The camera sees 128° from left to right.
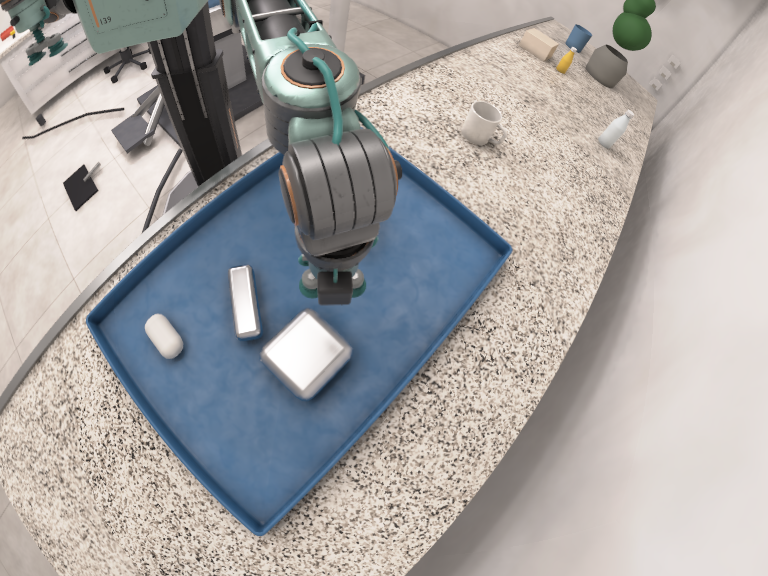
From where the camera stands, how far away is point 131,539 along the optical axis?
1.306 ft

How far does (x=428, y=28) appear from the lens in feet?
8.39

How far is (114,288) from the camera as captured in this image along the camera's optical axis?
0.52 metres

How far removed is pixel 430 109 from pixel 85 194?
206.6cm

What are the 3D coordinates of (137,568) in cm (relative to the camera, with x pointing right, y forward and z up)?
(-47.1, 37.5, -53.6)

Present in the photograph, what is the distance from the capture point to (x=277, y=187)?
70.0 centimetres

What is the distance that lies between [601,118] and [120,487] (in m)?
1.89

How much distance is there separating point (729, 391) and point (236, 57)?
8.740 feet

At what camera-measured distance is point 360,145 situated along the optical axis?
205 mm

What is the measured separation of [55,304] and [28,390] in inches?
51.96

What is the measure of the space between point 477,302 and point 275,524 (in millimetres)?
565

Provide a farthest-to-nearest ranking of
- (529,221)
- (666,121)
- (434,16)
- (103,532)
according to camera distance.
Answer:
(434,16) → (666,121) → (529,221) → (103,532)

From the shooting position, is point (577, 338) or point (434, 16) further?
point (434, 16)

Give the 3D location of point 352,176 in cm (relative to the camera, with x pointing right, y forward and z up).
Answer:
(-1.9, 20.2, 6.8)

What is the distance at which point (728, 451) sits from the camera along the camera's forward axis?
0.910 feet

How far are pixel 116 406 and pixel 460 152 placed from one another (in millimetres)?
986

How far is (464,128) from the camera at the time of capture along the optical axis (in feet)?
2.79

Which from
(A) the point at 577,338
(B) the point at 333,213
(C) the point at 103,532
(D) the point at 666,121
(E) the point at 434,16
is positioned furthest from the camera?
(E) the point at 434,16

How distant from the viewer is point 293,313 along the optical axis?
610 millimetres

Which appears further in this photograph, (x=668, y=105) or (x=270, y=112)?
(x=668, y=105)

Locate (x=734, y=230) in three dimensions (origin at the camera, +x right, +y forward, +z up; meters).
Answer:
(0.890, 0.537, 0.146)

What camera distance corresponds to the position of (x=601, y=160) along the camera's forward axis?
38.60 inches
